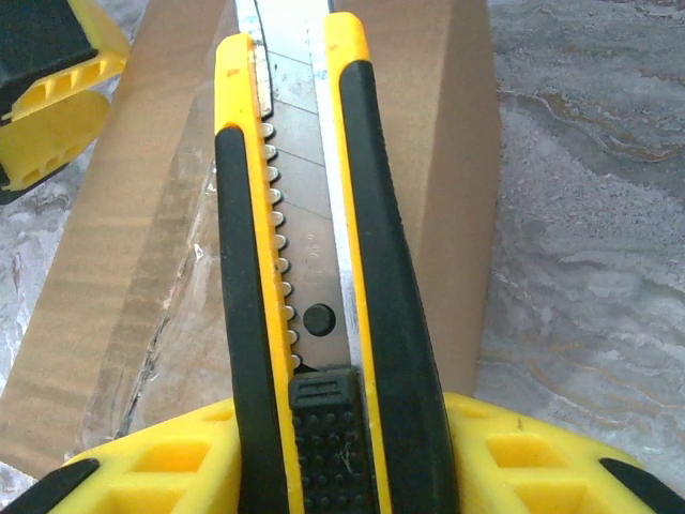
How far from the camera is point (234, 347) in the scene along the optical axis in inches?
2.80

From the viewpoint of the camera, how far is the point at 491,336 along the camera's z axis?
0.239m

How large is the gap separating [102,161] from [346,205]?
134 millimetres

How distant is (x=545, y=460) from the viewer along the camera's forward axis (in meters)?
0.069

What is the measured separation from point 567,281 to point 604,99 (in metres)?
0.119

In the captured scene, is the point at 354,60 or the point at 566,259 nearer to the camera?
the point at 354,60

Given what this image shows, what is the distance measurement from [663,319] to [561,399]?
0.065 metres

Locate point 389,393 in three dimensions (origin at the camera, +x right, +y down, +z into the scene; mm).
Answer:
(7, 21, 66)

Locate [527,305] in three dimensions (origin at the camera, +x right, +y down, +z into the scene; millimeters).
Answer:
(104, 27, 236)

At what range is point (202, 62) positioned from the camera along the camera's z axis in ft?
0.491

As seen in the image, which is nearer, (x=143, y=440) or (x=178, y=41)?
(x=143, y=440)

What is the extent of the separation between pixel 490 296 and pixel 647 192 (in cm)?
10.2

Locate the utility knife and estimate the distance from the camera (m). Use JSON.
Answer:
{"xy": [309, 268], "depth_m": 0.075}

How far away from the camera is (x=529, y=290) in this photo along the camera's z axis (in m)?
0.239

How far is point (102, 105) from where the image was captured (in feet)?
0.711

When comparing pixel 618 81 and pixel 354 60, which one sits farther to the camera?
pixel 618 81

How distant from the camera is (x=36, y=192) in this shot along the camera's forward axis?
0.478 metres

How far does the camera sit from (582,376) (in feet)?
0.706
